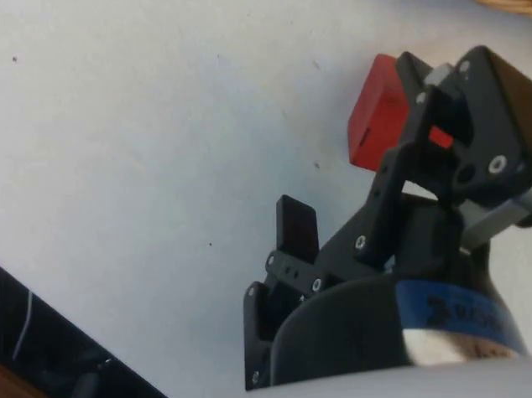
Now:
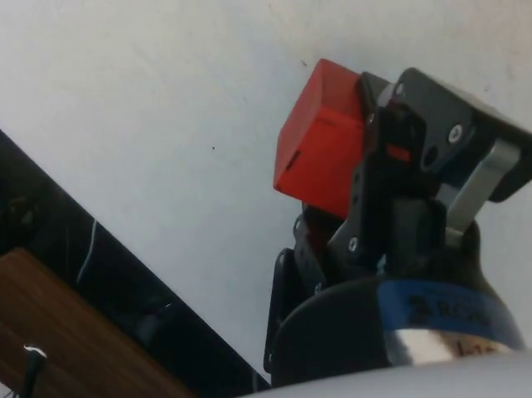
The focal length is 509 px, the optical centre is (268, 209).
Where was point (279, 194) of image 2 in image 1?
hidden
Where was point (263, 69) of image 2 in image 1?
[272, 170]
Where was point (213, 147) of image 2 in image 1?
[210, 244]
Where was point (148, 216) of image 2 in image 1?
[130, 313]
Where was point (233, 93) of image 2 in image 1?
[237, 192]
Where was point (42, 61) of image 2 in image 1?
[15, 163]
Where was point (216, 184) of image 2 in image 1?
[210, 279]
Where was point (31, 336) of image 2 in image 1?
out of view
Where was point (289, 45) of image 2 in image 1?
[302, 149]
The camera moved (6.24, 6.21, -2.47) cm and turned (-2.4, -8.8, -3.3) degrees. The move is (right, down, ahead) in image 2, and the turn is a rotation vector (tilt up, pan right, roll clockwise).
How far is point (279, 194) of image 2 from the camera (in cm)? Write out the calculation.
In image 1: hidden, so can't triangulate
Depth by eye ≈ 44.6 cm
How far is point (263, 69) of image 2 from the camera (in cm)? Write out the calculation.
In image 1: (272, 170)
Lens distortion: small
Without the rotation = (272, 170) rotated by (2.4, 8.8, 3.3) degrees = (354, 150)
Shift in x = 354 − 263 = 91 px
Pixels from centre = 354 − 268 = 86 px
Depth = (focal length × move right − pixels from centre × move ahead) ÷ shift = (509 × 6.24 − 86 × (-2.47)) ÷ 91 = (3176.16 − (-212.42)) ÷ 91 = 3388.58 ÷ 91 = 37.2 cm
